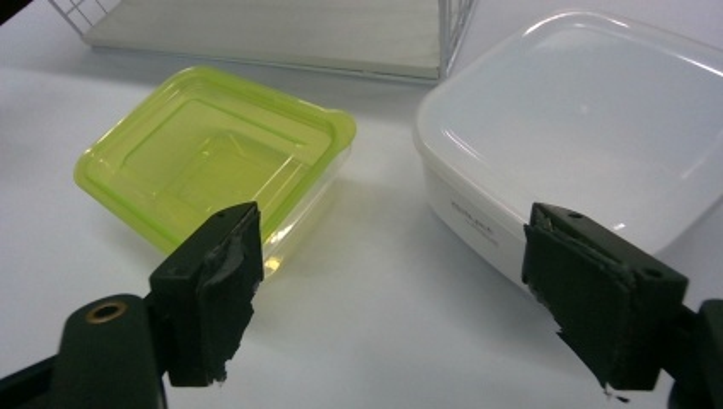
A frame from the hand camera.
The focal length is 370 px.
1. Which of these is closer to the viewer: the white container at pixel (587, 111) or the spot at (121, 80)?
white container at pixel (587, 111)
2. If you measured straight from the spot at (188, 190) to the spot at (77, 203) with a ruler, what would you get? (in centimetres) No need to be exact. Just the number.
13
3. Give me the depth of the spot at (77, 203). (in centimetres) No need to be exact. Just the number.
28
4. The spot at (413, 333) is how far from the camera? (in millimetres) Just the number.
189
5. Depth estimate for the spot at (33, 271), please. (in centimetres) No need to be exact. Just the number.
25
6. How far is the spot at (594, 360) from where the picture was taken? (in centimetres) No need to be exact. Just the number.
7
